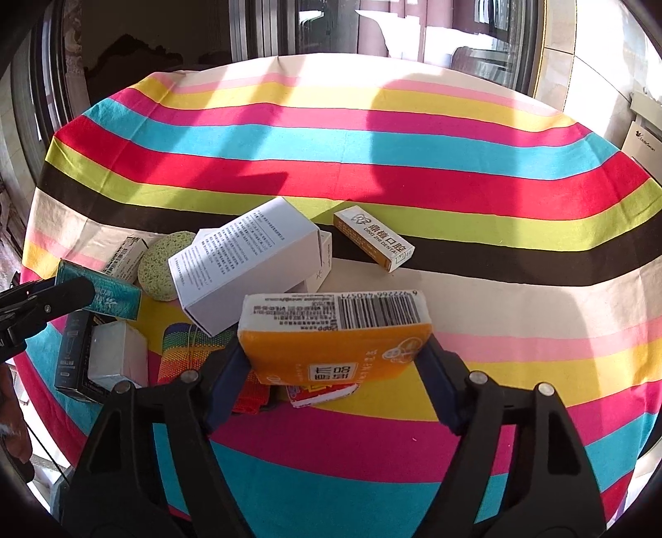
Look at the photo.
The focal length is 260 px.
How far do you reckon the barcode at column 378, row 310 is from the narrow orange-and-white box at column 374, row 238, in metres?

Roughly 0.132 m in a straight line.

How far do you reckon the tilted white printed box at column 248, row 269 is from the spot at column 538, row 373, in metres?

Roughly 0.220 m in a straight line.

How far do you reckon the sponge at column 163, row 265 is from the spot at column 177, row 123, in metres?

Roughly 0.318 m in a straight line.

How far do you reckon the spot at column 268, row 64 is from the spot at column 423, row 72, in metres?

Roughly 0.264 m in a straight line.

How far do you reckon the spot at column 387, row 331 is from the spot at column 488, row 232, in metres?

Roughly 0.214 m in a straight line.

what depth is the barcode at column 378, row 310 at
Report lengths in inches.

It's about 3.6 in away.

